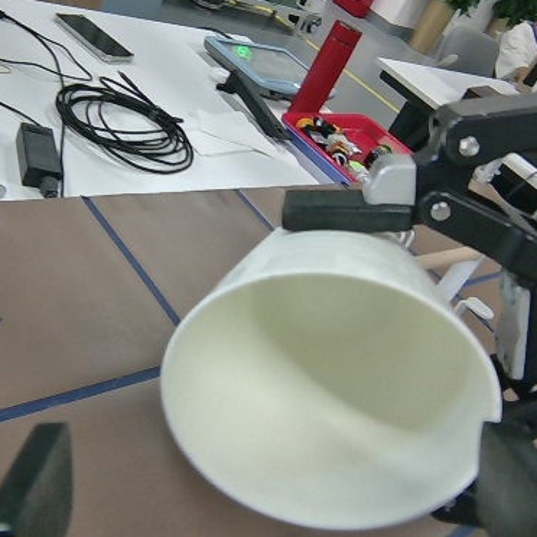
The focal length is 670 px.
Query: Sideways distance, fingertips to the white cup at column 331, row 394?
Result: right: 0.029 meters
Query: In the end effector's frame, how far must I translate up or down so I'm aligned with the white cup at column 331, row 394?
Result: down: 0.039 meters
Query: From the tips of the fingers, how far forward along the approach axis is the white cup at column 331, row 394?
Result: 0.114 meters
